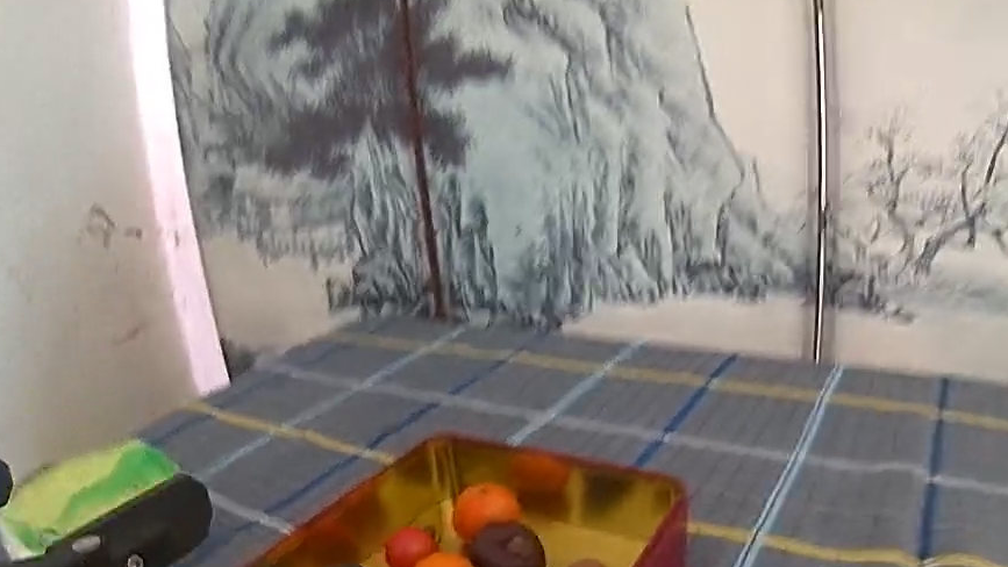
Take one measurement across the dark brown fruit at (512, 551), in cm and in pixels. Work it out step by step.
True size ≈ 4.2 cm
Opposite edges: (467, 556), (543, 548)
Apparent size = sqrt((543 - 467)^2 + (556 - 548)^2) = 76 px
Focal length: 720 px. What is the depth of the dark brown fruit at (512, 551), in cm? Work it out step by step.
Distance from the camera = focal length * true size / apparent size = 720 * 4.2 / 76 = 39.8 cm
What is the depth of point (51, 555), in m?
0.112
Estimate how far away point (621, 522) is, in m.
0.422
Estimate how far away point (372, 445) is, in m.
0.559
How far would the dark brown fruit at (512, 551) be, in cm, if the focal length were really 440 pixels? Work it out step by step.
Distance from the camera = focal length * true size / apparent size = 440 * 4.2 / 76 = 24.3 cm
